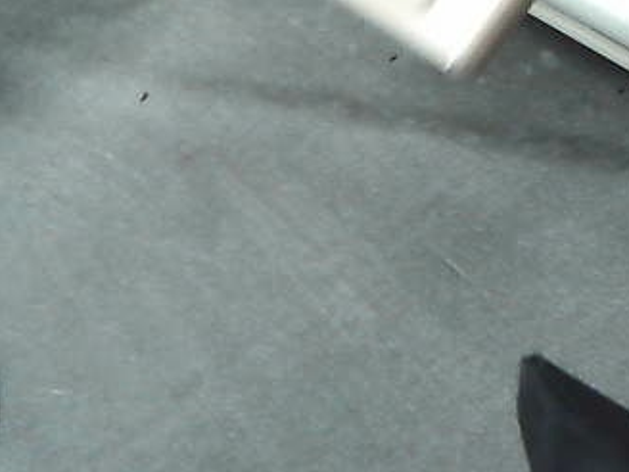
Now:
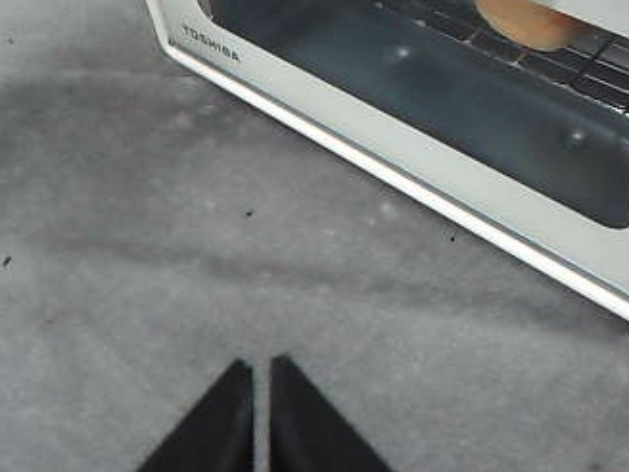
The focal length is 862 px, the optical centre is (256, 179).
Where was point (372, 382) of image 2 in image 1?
[520, 236]
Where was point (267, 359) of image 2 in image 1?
[405, 207]
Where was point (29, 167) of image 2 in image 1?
[167, 4]
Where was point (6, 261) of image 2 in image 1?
[144, 97]
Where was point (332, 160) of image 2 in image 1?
hidden
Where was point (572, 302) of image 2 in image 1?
out of view
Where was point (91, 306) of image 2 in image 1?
[227, 144]
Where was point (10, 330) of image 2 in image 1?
[148, 164]
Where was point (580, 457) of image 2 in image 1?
out of view
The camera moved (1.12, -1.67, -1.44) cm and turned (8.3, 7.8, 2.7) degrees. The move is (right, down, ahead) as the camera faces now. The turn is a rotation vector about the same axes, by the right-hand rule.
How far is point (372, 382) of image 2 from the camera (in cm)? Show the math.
Match in image 1: (520, 236)
Lens distortion: small
Without the rotation = (520, 236) rotated by (-8.3, -7.8, -2.7) degrees = (405, 350)
Disparity in x = 405 - 372 = 33 px
Pixels from centre = 405 - 256 = 149 px
Depth = (focal length * move right - pixels from centre * move ahead) / disparity = (862 * 1.12 - 149 * (-1.44)) / 33 = (965.44 - (-214.56)) / 33 = 1180 / 33 = 35.8 cm
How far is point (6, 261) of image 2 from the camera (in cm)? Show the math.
Match in image 1: (144, 97)
Lens distortion: small
Without the rotation = (144, 97) rotated by (-8.3, -7.8, -2.7) degrees = (21, 230)
Disparity in y = 230 - 261 = -31 px
Pixels from centre = 230 - 179 = 51 px
Depth = (focal length * move down - pixels from centre * move ahead) / disparity = (862 * (-1.67) - 51 * (-1.44)) / (-31) = (-1439.54 - (-73.44)) / (-31) = -1366.1 / (-31) = 44.1 cm
